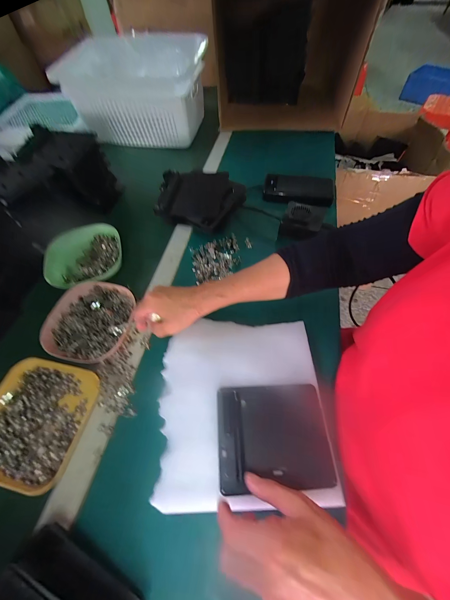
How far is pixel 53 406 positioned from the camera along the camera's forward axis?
12.90 inches

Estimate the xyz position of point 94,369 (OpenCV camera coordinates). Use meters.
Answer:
(-0.195, 0.104, 0.338)

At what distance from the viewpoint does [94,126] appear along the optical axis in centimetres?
65.7

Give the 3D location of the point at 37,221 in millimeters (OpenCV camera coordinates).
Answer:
(-362, -151, 438)

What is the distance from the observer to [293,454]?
0.33 meters

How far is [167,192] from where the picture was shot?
43.5 cm

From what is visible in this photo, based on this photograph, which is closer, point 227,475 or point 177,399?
point 227,475

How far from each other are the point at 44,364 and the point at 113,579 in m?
0.28

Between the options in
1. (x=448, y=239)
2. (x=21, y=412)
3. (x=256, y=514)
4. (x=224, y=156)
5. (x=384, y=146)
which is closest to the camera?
(x=448, y=239)

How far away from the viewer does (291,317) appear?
0.39 metres

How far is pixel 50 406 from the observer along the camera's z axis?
1.073ft

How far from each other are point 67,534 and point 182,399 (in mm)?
179

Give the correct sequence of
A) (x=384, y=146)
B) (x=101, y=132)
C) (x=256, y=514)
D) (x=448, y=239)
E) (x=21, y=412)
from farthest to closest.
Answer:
(x=384, y=146) → (x=101, y=132) → (x=21, y=412) → (x=256, y=514) → (x=448, y=239)

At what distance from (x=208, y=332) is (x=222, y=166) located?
0.71 metres

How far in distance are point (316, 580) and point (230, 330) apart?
0.850 ft

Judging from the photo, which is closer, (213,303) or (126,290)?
(213,303)

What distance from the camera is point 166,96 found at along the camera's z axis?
57.9cm

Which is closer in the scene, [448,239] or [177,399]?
[448,239]

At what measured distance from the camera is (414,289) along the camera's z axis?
0.723 ft

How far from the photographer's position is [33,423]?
1.035 ft

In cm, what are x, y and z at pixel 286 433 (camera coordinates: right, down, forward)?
(9.4, 20.2, 34.5)

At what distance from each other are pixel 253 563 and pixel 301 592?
0.04m

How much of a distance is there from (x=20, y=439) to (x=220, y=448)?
0.27 m
